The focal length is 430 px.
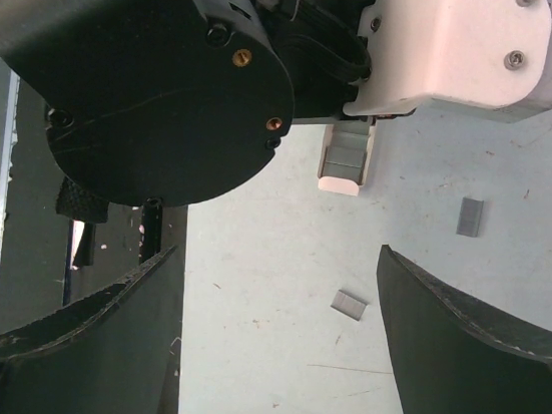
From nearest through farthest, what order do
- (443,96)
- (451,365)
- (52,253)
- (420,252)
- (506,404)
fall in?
(506,404) → (451,365) → (443,96) → (420,252) → (52,253)

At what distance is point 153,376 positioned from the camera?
11.5 centimetres

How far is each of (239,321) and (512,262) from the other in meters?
0.193

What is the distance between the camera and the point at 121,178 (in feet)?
0.341

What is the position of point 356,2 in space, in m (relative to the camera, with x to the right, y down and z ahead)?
(0.033, -0.084, 0.176)

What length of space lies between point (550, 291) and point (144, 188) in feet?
0.929

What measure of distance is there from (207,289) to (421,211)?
16.4cm

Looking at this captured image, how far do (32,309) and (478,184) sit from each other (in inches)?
13.60

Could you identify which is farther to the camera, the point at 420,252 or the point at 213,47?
the point at 420,252

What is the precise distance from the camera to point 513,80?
0.127m

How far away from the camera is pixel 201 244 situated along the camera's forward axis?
326 mm

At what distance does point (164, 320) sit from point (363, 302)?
201 mm

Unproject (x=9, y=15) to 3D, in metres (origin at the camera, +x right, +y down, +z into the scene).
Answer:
(-0.045, -0.032, 0.072)

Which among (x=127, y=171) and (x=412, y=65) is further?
(x=412, y=65)

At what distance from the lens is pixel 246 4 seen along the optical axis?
105 millimetres

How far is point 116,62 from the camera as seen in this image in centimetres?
8.1

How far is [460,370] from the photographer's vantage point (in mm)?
81

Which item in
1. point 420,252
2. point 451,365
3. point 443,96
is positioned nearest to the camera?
point 451,365

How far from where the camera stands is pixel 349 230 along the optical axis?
0.309m

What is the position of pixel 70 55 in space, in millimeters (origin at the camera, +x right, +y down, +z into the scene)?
(-37, -27, 78)

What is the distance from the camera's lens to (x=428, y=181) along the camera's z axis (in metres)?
0.305

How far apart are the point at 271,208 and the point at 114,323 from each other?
235 millimetres

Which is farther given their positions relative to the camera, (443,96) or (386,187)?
(386,187)
